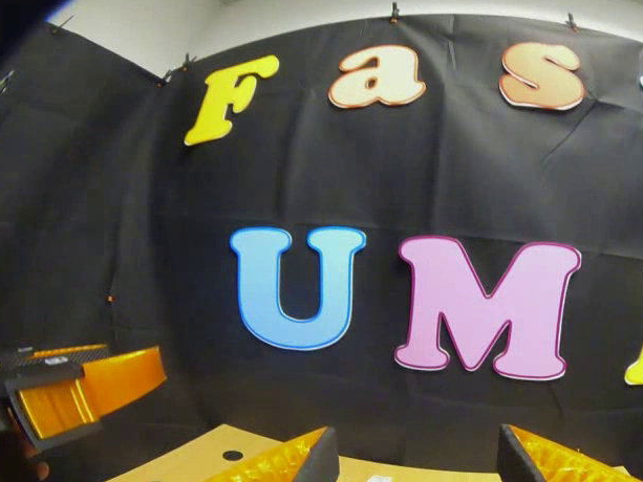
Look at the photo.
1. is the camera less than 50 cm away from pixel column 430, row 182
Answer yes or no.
No.
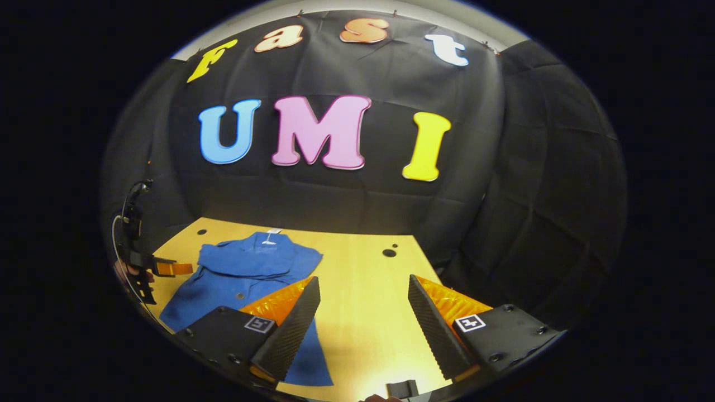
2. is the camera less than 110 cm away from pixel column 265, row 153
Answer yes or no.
Yes.
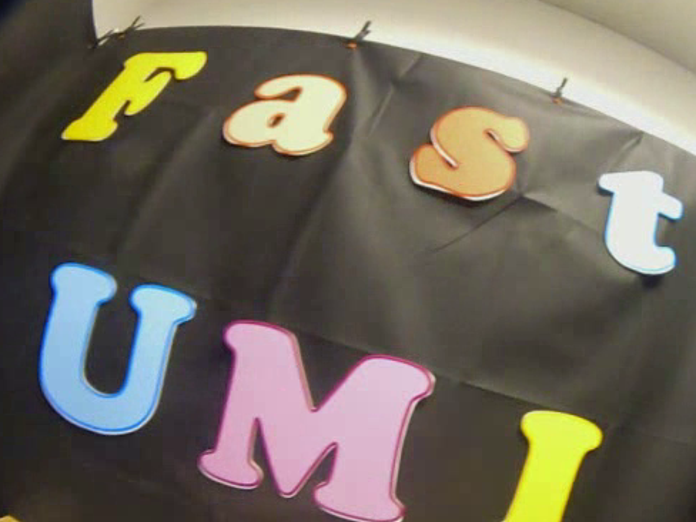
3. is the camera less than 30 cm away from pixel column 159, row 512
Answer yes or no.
No.
